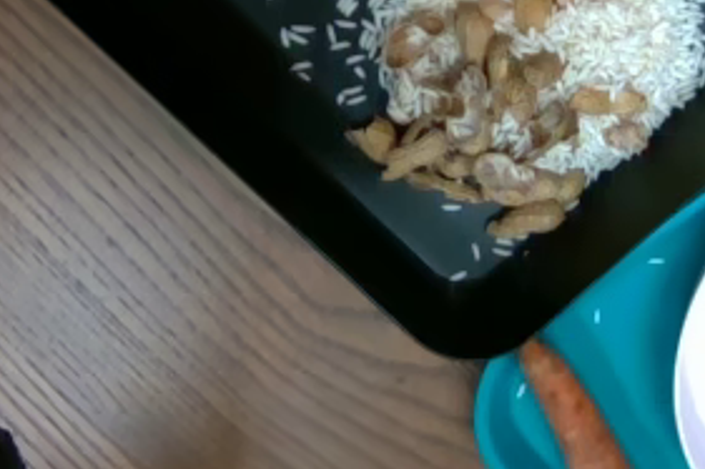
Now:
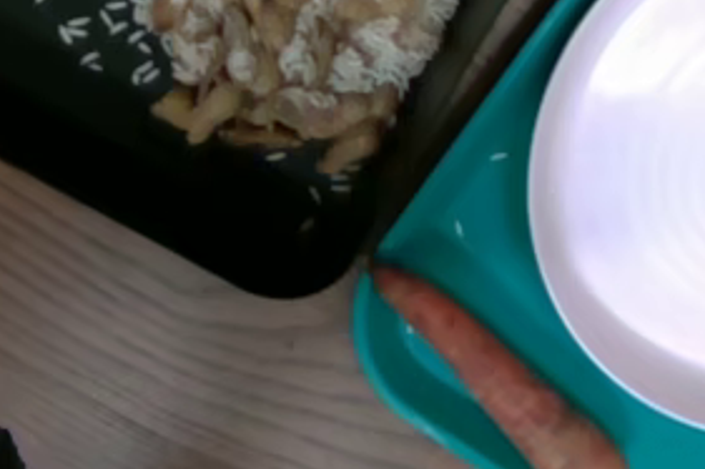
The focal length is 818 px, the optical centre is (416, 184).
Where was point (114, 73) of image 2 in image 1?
[320, 87]
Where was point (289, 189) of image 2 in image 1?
[455, 240]
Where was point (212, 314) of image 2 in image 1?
[334, 335]
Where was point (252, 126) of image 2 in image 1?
[442, 176]
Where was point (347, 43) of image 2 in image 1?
[572, 131]
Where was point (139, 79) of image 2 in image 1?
[343, 99]
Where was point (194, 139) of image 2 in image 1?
[388, 176]
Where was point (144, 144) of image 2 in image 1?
[327, 162]
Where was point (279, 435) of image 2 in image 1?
[360, 459]
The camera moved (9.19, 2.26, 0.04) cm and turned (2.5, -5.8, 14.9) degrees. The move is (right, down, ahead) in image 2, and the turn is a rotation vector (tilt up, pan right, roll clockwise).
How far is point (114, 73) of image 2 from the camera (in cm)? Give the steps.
In image 1: (320, 87)
Lens distortion: small
Corrected for the turn = (320, 87) rotated by (-2.5, 5.8, -14.9) degrees = (386, 140)
Shift in x = 386 − 114 = 272 px
Pixels from centre = 386 − 416 = -30 px
Depth = (focal length × move right − pixels from centre × move ahead) ÷ shift = (818 × 9.19 − (-30) × 0.04) ÷ 272 = (7517.42 − (-1.2)) ÷ 272 = 7518.62 ÷ 272 = 27.6 cm
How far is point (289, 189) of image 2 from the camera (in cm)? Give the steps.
In image 1: (455, 240)
Lens distortion: small
Corrected for the turn = (455, 240) rotated by (-2.5, 5.8, -14.9) degrees = (556, 253)
Shift in x = 556 − 289 = 267 px
Pixels from centre = 556 − 416 = 140 px
Depth = (focal length × move right − pixels from centre × move ahead) ÷ shift = (818 × 9.19 − 140 × 0.04) ÷ 267 = (7517.42 − 5.6) ÷ 267 = 7511.82 ÷ 267 = 28.1 cm
